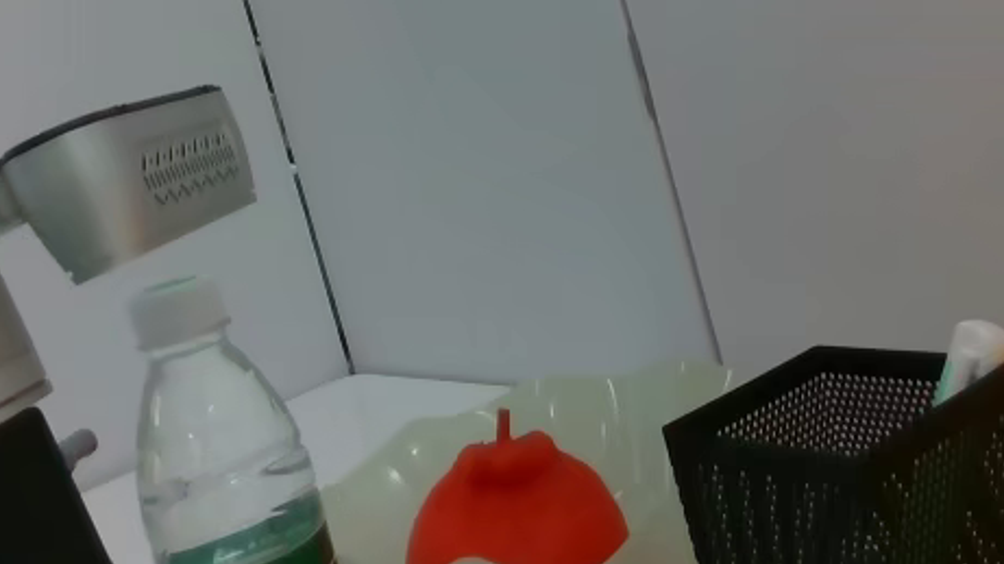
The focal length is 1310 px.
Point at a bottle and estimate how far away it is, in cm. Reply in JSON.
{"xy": [227, 482], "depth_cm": 44.4}
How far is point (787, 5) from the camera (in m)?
0.63
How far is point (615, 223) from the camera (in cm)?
76.1
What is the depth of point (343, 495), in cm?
58.1
